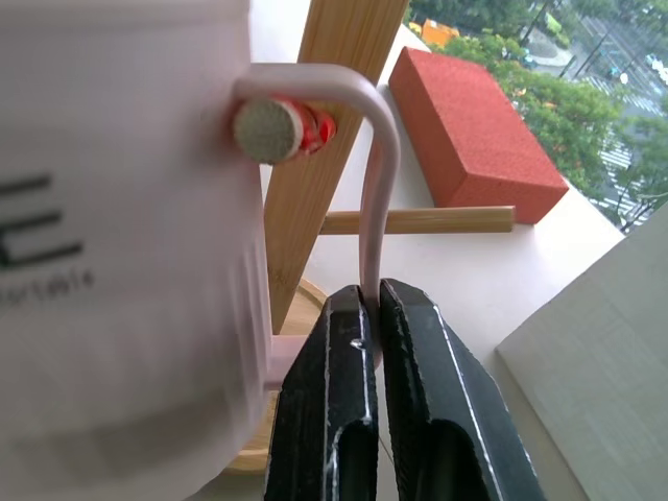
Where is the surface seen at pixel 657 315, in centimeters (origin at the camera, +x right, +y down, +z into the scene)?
(14.6, 2.9, 18.1)

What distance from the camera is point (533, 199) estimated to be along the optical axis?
13.90 inches

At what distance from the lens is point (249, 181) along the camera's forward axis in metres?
0.08

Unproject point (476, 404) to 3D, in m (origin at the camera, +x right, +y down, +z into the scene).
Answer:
(0.022, 0.023, 0.060)

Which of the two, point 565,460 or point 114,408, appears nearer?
point 114,408

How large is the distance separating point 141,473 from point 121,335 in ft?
0.13

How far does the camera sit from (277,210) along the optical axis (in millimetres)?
131

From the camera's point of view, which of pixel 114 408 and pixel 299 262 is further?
pixel 299 262

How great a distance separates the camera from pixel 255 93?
0.210ft

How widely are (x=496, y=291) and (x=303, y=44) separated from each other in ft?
0.88

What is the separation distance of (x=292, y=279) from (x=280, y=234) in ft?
0.07

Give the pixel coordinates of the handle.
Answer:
[374, 198]

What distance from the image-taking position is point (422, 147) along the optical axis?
1.295 feet

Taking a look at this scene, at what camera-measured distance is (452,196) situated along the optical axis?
1.107 feet

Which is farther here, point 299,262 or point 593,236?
point 593,236

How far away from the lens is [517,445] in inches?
2.23

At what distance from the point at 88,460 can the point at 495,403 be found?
76 millimetres

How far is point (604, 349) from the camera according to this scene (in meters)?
0.20
